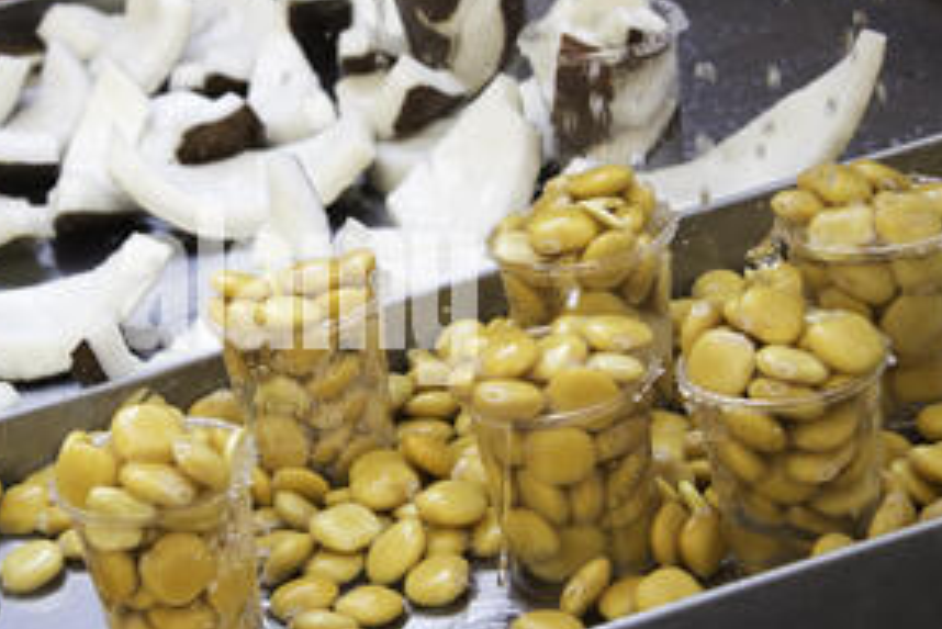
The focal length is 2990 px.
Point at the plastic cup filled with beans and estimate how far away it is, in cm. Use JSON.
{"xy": [785, 410], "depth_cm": 87.3}
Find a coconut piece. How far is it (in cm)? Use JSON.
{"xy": [31, 314], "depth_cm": 115.7}
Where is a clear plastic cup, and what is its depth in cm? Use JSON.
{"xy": [202, 584], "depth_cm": 88.5}
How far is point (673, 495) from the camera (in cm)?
94.0
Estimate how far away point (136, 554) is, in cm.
88.0
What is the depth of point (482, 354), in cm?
89.6
